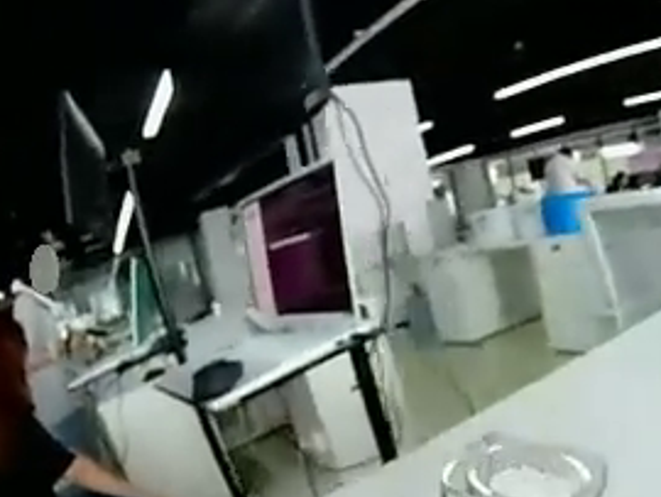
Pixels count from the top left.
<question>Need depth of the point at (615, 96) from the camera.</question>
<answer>From the lens, the point at (615, 96) is about 524.8 centimeters away.</answer>
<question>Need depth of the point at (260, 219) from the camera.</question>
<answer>From the lens, the point at (260, 219) is about 91.4 centimeters away.</answer>
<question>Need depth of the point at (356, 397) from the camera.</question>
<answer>From the lens, the point at (356, 397) is about 201.5 centimeters away.</answer>
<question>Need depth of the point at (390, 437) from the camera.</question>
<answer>From the lens, the point at (390, 437) is about 89.8 centimeters away.</answer>
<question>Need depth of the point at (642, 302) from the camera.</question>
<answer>From the lens, the point at (642, 302) is about 108.1 centimeters away.</answer>
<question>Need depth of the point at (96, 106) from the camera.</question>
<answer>From the lens, the point at (96, 106) is about 361.2 centimeters away.</answer>
